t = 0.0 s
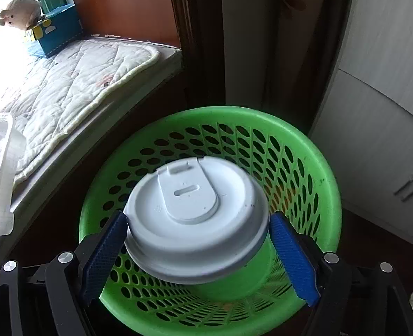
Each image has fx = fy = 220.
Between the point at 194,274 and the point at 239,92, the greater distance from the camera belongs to the point at 239,92.
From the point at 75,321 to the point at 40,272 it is 3.6 centimeters.
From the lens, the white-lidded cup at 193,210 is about 11.1 centimeters away.
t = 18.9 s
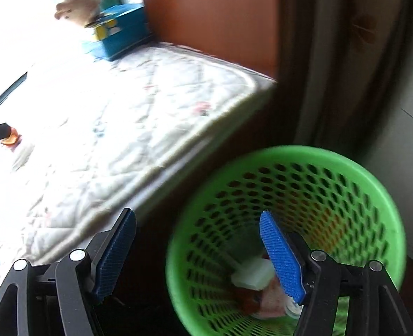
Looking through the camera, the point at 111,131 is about 24.9 centimeters away.
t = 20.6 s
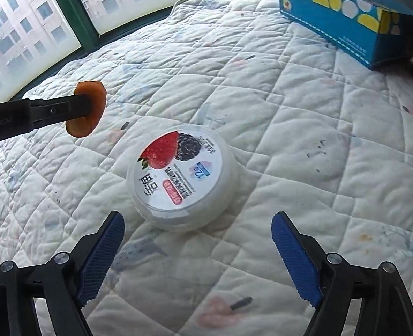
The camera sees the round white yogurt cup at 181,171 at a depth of 15.9 centimeters.
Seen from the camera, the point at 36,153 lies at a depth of 25.8 centimeters.
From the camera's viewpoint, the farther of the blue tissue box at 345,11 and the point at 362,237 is the blue tissue box at 345,11.
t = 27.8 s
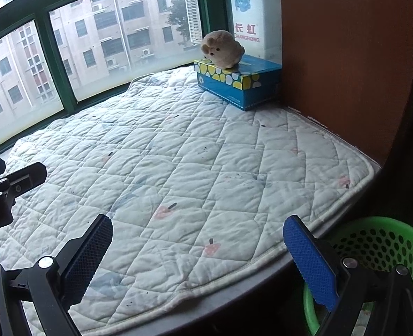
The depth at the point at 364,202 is 31.7 centimeters.
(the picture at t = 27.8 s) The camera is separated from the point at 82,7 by 47.8 centimeters.
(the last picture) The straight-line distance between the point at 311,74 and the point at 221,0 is 54.9 centimeters.
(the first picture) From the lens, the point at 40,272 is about 6.0 centimeters away.
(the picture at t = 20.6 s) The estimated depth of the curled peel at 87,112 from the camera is 15.1 centimeters.
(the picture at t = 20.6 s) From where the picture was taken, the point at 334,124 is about 16.8 centimeters away.
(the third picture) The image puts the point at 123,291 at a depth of 13.5 centimeters.
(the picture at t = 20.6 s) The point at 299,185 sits 14.9 centimeters from the camera.
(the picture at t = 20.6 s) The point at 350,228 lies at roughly 12.1 centimeters from the camera.
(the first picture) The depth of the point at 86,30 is 34.9 centimeters.
